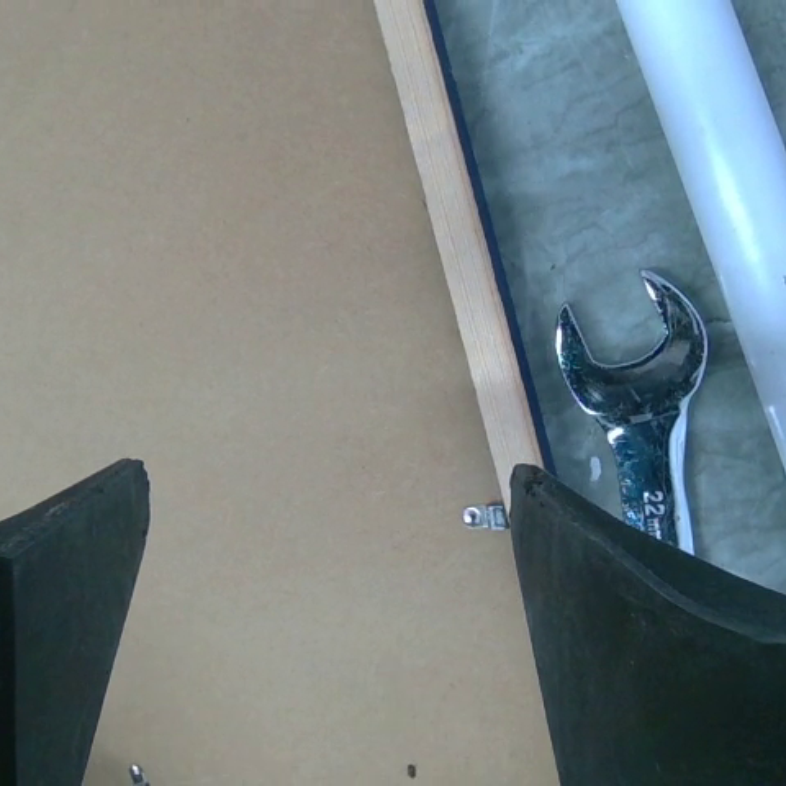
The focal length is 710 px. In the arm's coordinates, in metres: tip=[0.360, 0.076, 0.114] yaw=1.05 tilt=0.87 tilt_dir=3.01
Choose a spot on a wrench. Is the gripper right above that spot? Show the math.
Wrench: pixel (632, 393)
Where the gripper would land: (456, 424)
Gap right in the image ≈ 0.053 m
Gap up in the image ≈ 0.012 m
Image right, in the arm's axes = (cos(yaw), sin(yaw)) = (cos(1.05), sin(1.05)) = (0.498, 0.867)
Image up, in the arm's axes = (-sin(yaw), cos(yaw)) = (-0.867, 0.498)
Move = gap right × image right + gap up × image up = 0.053 × (0.498, 0.867) + 0.012 × (-0.867, 0.498) = (0.016, 0.052) m
Goal = tip + move = (0.360, 0.076) + (0.016, 0.052) = (0.376, 0.128) m
Length of the move = √(0.016² + 0.052²) = 0.054 m
Lined up (within 0.02 m)? 0.054 ≥ 0.02, so no
